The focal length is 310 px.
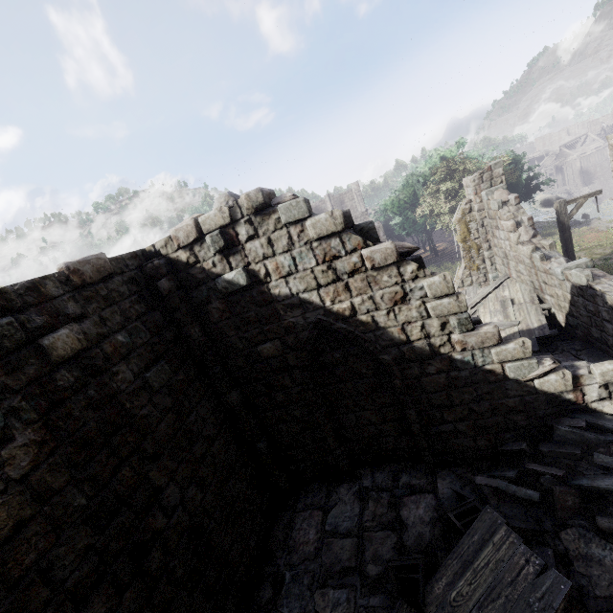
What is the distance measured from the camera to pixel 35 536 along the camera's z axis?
10.9 feet

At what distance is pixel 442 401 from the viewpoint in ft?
21.1

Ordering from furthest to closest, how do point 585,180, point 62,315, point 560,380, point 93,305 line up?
point 585,180 > point 560,380 > point 93,305 > point 62,315

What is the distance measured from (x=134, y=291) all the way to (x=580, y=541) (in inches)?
335

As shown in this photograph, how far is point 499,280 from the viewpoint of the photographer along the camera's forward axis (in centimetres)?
1298

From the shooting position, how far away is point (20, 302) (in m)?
3.85

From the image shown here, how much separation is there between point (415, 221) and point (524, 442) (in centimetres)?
3207

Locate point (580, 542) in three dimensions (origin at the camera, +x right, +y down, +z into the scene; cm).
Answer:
(428, 369, 479)

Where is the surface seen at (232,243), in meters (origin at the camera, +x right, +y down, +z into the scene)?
(-1.47, -1.24, 6.07)

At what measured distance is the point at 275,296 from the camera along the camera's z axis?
6.25m

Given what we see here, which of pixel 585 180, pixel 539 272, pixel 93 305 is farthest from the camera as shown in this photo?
pixel 585 180

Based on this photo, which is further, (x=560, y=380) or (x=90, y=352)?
(x=560, y=380)

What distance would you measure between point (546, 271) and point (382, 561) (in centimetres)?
968

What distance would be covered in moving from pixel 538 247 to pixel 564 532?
8.95 meters

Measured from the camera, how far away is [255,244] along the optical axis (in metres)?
5.99

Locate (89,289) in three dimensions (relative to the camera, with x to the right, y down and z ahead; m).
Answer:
(-3.41, -0.26, 4.82)

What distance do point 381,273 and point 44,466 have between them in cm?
557

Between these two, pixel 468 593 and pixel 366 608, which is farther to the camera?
pixel 366 608

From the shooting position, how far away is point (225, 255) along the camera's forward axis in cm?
616

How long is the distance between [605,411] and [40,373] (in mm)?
9239

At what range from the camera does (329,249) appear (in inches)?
227

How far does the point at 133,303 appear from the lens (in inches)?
219

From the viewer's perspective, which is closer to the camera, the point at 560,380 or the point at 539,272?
the point at 560,380
